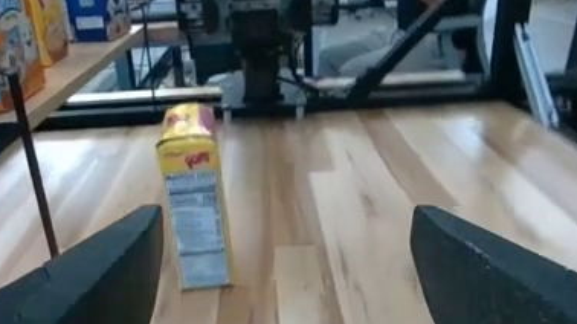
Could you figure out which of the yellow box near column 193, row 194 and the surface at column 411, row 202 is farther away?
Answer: The surface at column 411, row 202
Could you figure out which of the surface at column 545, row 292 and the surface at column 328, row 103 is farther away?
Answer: The surface at column 328, row 103
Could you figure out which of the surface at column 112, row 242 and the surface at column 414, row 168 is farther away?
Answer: The surface at column 414, row 168
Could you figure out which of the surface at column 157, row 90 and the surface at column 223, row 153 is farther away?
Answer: The surface at column 157, row 90
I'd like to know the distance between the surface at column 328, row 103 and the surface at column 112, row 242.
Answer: 27.1 inches
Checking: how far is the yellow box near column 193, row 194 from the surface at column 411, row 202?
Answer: 9.6 inches
